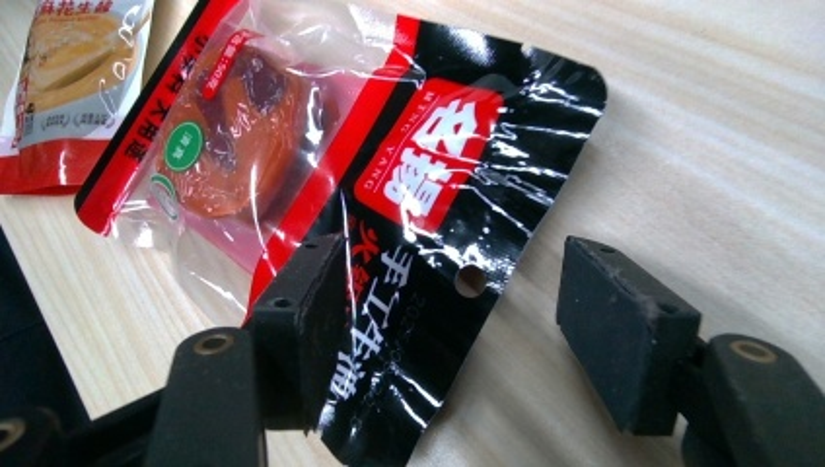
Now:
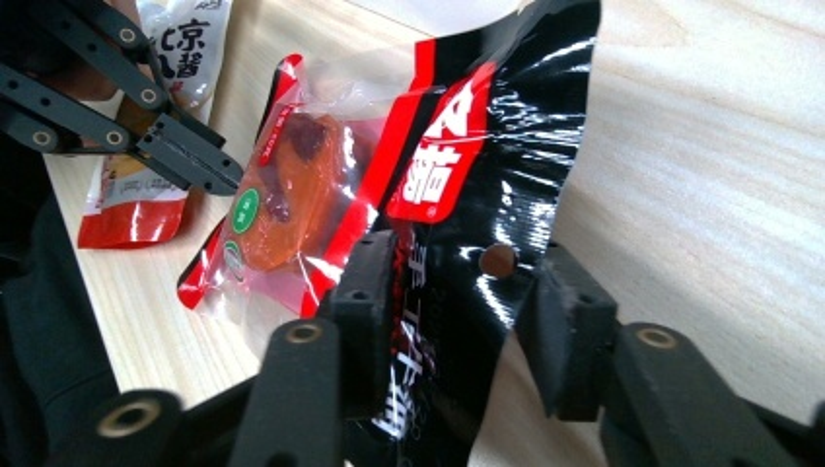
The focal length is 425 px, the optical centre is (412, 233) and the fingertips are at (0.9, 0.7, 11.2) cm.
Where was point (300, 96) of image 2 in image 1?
[252, 22]
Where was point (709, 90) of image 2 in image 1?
[697, 21]
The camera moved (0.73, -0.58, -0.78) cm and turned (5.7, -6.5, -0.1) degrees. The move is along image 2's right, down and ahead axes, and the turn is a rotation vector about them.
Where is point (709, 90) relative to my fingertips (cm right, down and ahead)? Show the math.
In image 1: (697, 21)
Lens distortion: small
With the camera's turn undone = (697, 21) rotated by (-5.7, 6.5, 0.1) degrees = (758, 56)
Parallax in x = 758 - 709 = 49 px
Pixels from centre = 758 - 412 = 346 px
Depth = (focal length * move right - pixels from centre * move ahead) / parallax = (425 * 0.73 - 346 * (-0.78)) / 49 = (310.25 - (-269.88)) / 49 = 580.13 / 49 = 11.8 cm
Right of the camera ~ 8.4 cm
Down from the camera ~ -4.0 cm
Offset = (right, down, depth) - fingertips = (8.4, -4.0, 11.8) - (0.9, 0.7, 11.2) = (7.5, -4.7, 0.6) cm
Would closing now pinch that exact spot? no
